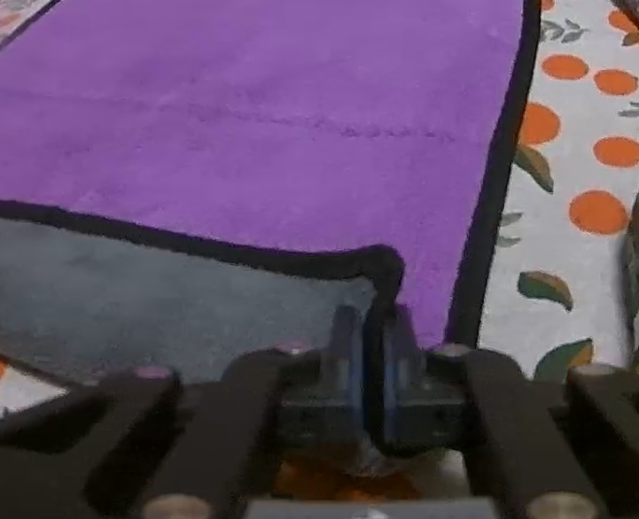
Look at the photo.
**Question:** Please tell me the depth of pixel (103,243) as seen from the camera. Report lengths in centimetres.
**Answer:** About 21.5 cm from the camera.

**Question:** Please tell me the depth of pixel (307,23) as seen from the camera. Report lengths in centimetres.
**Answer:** About 30.8 cm from the camera.

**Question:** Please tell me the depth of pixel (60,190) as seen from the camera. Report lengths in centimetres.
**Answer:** About 24.9 cm from the camera.

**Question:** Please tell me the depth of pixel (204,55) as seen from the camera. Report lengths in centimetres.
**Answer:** About 30.0 cm from the camera.

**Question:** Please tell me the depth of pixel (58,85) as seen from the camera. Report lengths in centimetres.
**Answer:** About 30.2 cm from the camera.

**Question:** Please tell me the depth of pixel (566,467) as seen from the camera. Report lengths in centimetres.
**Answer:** About 6.5 cm from the camera.

